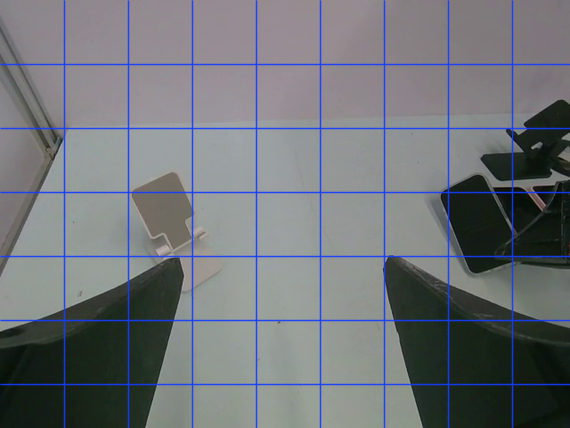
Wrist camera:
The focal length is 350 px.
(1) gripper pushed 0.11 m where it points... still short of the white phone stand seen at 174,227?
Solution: yes
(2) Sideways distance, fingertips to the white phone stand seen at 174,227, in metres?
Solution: 0.140 m to the left
